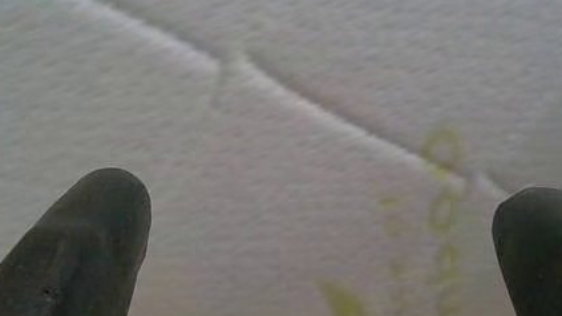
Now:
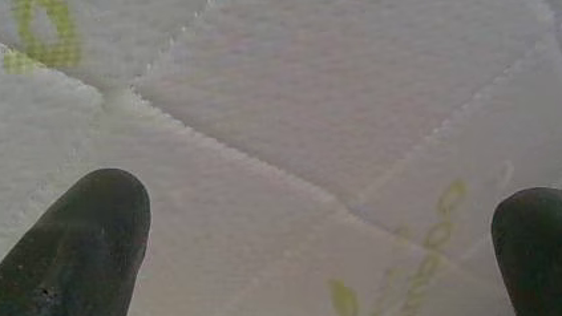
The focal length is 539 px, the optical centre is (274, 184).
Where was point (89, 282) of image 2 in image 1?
on the gripper
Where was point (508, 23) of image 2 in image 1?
out of view
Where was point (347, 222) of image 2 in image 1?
out of view
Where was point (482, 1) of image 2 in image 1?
out of view
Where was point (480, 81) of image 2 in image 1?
out of view
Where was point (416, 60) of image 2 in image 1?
out of view
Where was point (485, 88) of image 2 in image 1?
out of view
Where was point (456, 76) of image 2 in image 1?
out of view
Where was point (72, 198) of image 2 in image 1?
on the gripper
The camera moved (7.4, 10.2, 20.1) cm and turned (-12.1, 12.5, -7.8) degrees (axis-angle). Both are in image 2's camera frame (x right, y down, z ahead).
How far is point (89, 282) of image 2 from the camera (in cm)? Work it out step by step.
In image 1: it moves with the camera, so can't triangulate
Depth by eye: about 7.2 cm
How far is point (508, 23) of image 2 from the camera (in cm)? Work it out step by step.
In image 1: out of view, so can't triangulate
Depth by eye: about 17.9 cm
